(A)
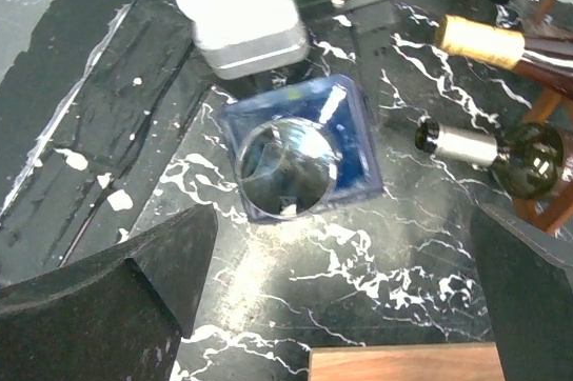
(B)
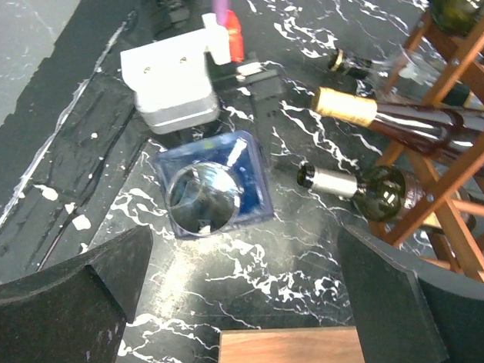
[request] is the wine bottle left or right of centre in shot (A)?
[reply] right
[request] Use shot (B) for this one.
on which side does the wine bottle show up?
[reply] right
